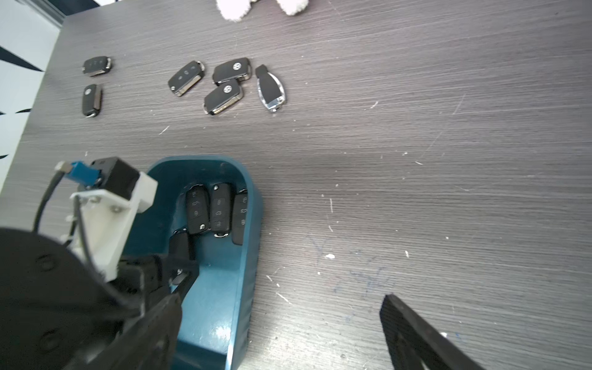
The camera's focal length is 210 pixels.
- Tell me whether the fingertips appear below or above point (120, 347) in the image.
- The fingertips appear above point (120, 347) in the image.
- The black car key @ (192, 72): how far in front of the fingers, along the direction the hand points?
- Roughly 13.4 inches ahead of the tips.
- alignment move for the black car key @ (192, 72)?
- Needs 6.7 inches to the left and 3.6 inches up to point at the black car key @ (192, 72).
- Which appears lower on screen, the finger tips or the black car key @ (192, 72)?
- In the picture, the finger tips appear lower than the black car key @ (192, 72).
